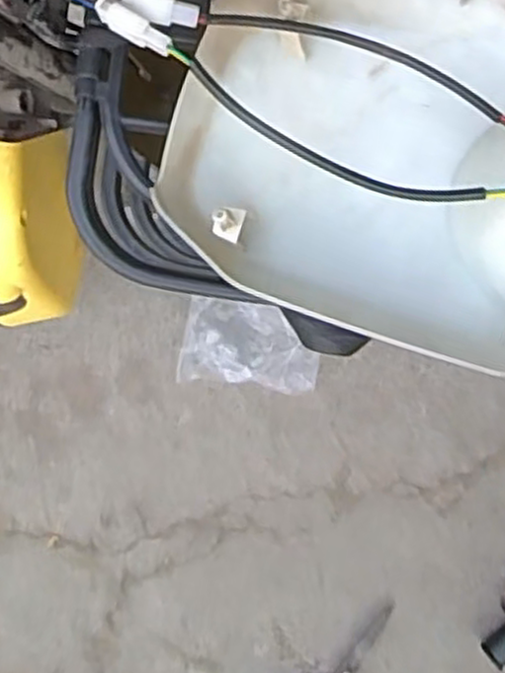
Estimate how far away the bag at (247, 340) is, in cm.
96.9
